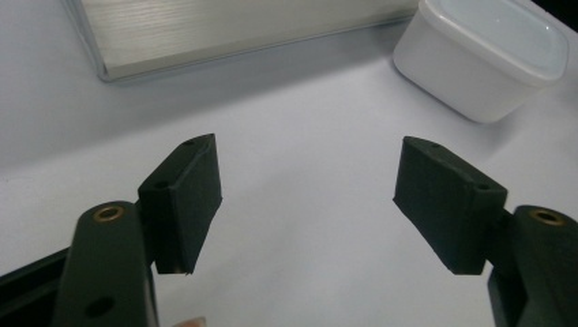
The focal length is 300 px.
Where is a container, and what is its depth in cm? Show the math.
Pixel: (485, 57)
Opposite edges: (415, 16), (547, 87)
Size in pixels = √((547 - 415)² + (87 - 16)²) = 150 px
Physical size ≈ 11.2 cm
Depth = focal length × physical size / size in pixels = 300 × 11.2 / 150 = 22.4 cm
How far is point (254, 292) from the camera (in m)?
0.154
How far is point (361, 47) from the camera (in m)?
0.296
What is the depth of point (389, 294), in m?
0.170
